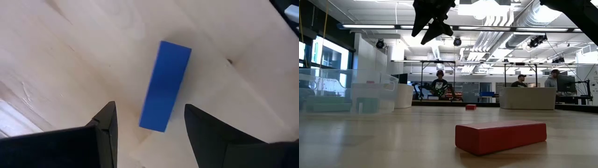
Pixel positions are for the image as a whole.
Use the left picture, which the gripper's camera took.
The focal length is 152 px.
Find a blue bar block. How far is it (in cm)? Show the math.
Location: (166, 86)
Endpoints: (153, 130), (176, 44)
Size in the image = √((176 - 153)² + (130 - 44)²) = 89 px
Real size ≈ 7.2 cm
Distance = focal length · real size / size in the image = 152 · 7.2 / 89 = 12.3 cm
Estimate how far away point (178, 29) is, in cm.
12.4
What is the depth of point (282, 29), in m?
0.123
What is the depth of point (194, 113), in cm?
8.6
